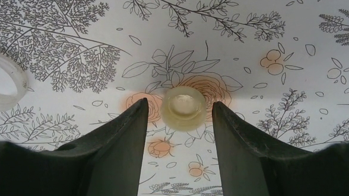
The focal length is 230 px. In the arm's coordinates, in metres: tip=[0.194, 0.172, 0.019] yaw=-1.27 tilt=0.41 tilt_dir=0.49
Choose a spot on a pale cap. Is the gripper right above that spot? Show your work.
Pale cap: at (182, 107)
Spot straight below the gripper: (180, 100)
Gap right in the image ~ 0.002 m
Gap up in the image ~ -0.005 m
Image right, in the arm's axes = (cos(yaw), sin(yaw)) = (cos(-1.27), sin(-1.27)) = (0.296, -0.955)
Image up, in the arm's axes = (-sin(yaw), cos(yaw)) = (0.955, 0.296)
Move = gap right * image right + gap up * image up = 0.002 * (0.296, -0.955) + (-0.005) * (0.955, 0.296) = (-0.004, -0.003) m
Target = tip + move = (0.194, 0.172) + (-0.004, -0.003) = (0.190, 0.169) m
Distance to move = sqrt((-0.004)**2 + (-0.003)**2) = 0.005 m
Lined up (within 0.02 m)? 0.005 < 0.02, so yes
